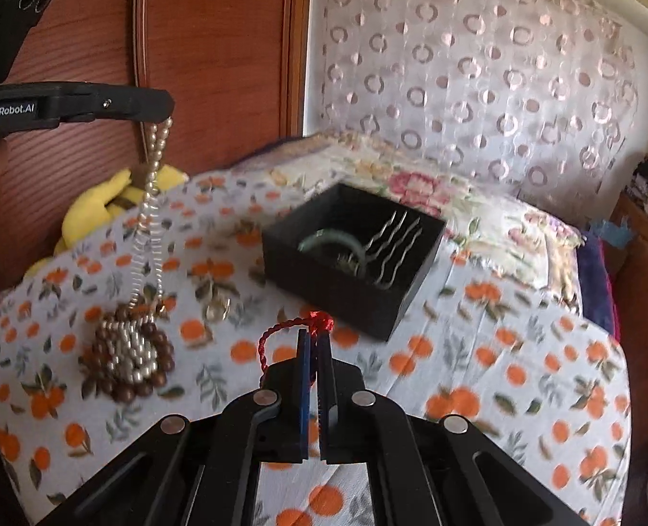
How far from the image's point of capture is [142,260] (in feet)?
0.932

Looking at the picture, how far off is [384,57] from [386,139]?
626 millimetres

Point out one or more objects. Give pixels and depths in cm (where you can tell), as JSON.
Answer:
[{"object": "pearl string", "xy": [149, 212]}, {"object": "red cord", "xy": [283, 331]}, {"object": "silver pins", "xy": [391, 240], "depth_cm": 29.0}, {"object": "green bangle", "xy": [329, 240]}, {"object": "box", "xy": [353, 255], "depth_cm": 27.5}, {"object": "gold ring", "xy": [218, 310]}]

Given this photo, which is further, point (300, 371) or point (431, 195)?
point (431, 195)

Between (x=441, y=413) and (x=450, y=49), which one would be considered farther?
(x=450, y=49)

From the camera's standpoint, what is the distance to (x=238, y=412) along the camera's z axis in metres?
0.070

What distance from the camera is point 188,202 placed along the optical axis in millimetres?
384

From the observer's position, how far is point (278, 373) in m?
0.091

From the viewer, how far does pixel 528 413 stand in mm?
173

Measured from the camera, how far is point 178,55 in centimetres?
68.4

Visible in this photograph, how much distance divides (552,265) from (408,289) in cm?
92.7

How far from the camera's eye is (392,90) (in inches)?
70.17

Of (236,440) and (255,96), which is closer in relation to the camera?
(236,440)

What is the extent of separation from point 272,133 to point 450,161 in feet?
4.190

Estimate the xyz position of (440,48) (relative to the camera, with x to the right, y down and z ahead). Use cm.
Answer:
(77.2, -139.5, 142.9)

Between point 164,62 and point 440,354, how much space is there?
1.010 m

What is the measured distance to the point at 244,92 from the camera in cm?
100.9

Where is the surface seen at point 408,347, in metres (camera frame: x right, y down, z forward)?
(0.069, 0.068, 0.227)
